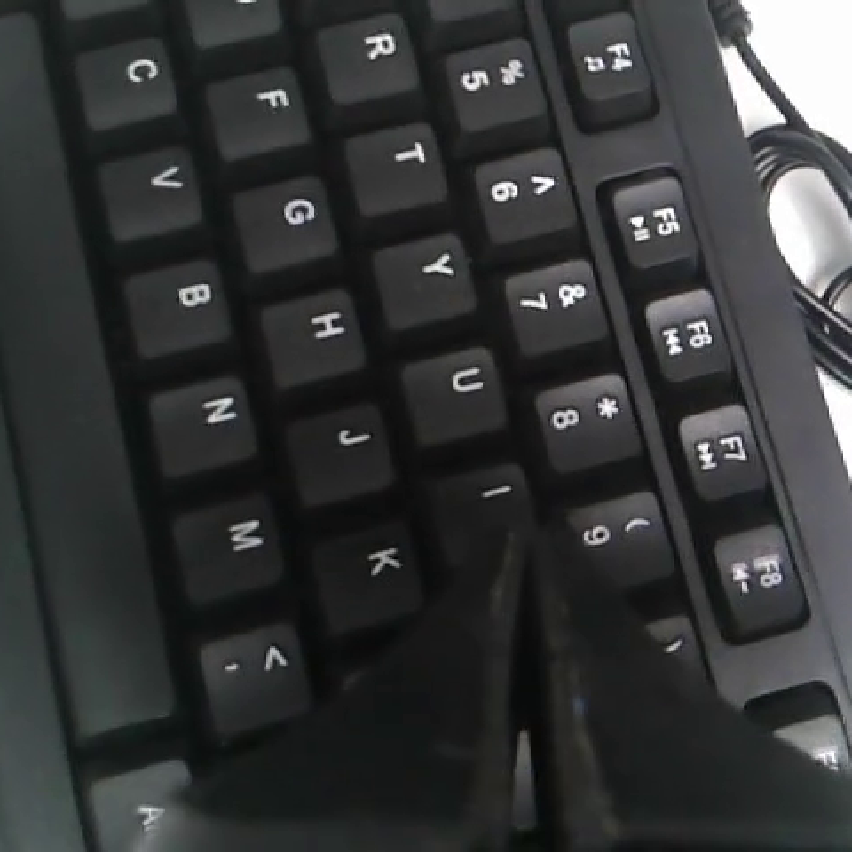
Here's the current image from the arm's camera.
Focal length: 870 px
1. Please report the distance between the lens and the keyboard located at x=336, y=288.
13.8 centimetres
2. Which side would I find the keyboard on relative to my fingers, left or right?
left
